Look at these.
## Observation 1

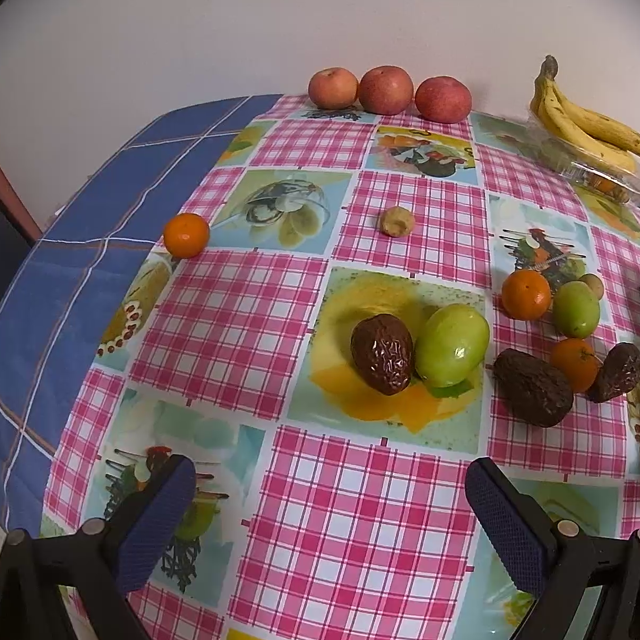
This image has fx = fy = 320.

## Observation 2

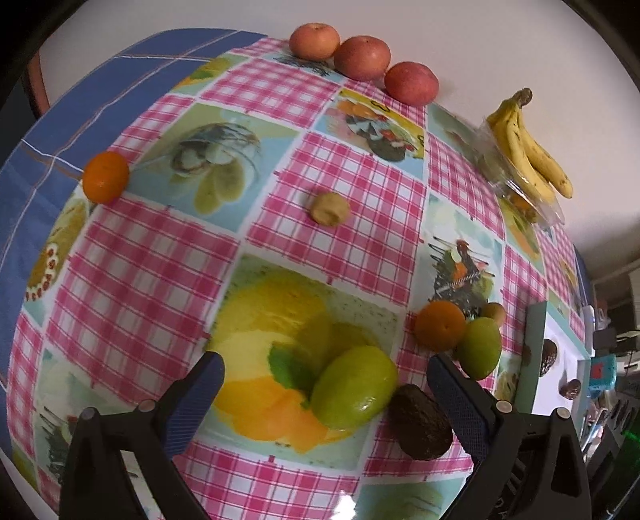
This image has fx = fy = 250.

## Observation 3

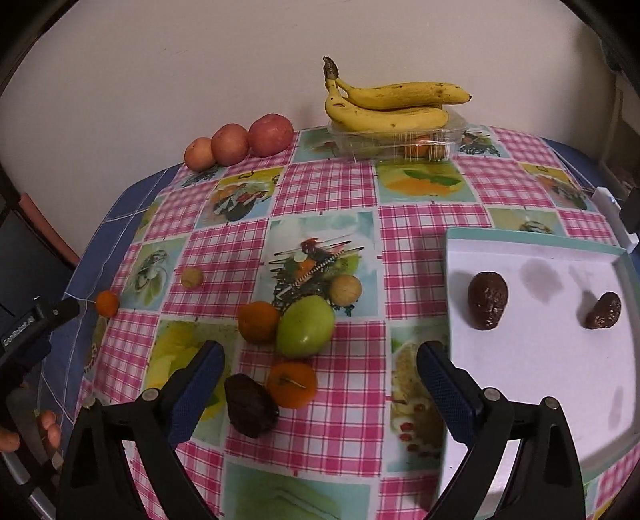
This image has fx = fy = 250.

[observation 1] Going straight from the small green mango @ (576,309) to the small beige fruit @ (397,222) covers 14 centimeters.
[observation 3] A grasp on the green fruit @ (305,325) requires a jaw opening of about 4 centimeters.
